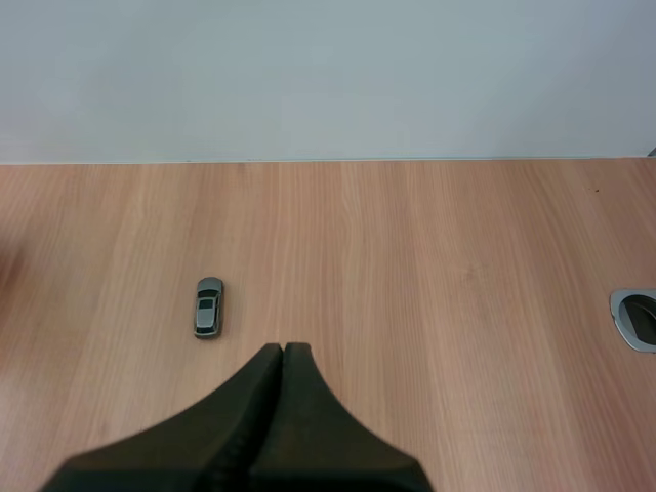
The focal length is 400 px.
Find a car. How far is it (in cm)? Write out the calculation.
Pixel: (210, 287)
Endpoints: (207, 338), (210, 276)
Size in pixels = √((210 - 207)² + (338 - 276)²) = 62 px
Physical size ≈ 6.7 cm
Distance from the camera = focal length × physical size / size in pixels = 400 × 6.7 / 62 = 43.2 cm
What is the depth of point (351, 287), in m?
0.434
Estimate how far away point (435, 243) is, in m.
0.459
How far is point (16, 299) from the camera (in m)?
0.432
